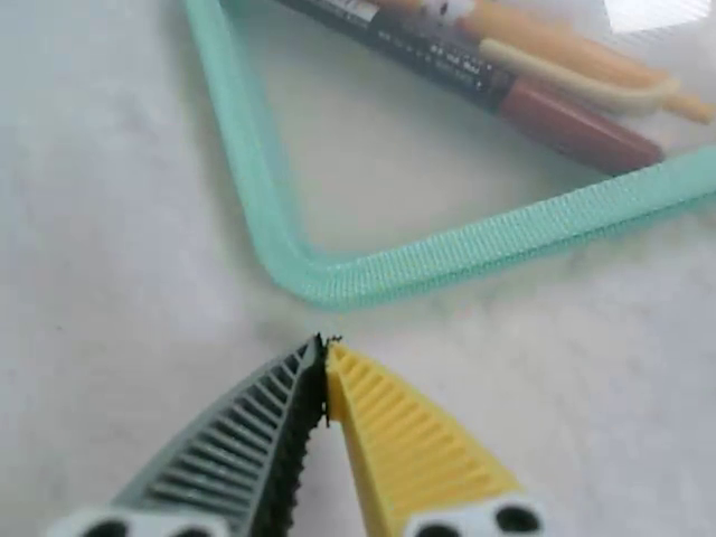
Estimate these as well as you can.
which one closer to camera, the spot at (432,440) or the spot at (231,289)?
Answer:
spot at (432,440)
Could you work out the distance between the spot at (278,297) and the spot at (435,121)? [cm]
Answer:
8.2
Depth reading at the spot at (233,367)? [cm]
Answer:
16.4
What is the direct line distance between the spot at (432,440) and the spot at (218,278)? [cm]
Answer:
9.6
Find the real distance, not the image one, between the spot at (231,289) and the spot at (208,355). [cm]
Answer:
2.2
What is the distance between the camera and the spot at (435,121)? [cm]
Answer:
17.8
